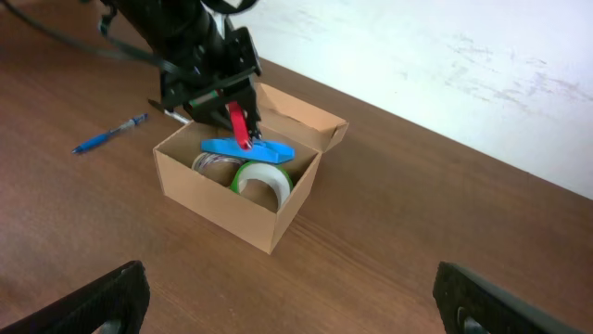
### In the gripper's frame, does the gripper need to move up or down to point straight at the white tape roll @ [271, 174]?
down

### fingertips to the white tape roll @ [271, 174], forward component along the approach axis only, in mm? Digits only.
342

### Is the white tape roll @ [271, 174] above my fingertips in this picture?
yes

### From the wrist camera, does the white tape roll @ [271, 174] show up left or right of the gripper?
left

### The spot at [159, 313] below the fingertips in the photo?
yes

